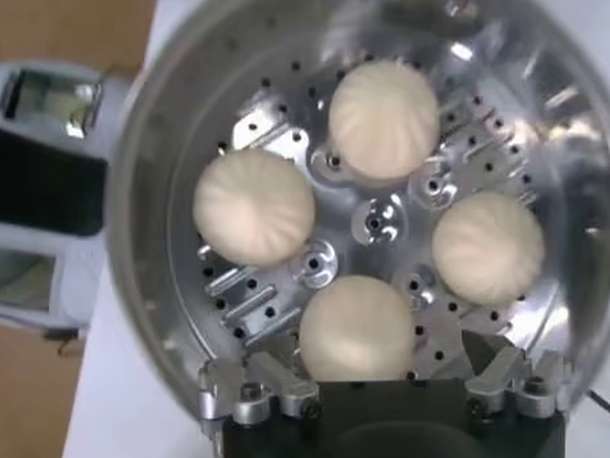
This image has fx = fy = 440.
Hey, how wide's the baozi? I need it in centimetres. Round it. Spell it out.
Answer:
seven centimetres
Report the depth value at the baozi. I need it in centimetres. Round it. Spell it out.
Answer:
twenty-seven centimetres
Tell me the distance between the camera and the steamer. I need it in centimetres. Round it. Spell it out.
Answer:
twenty-six centimetres
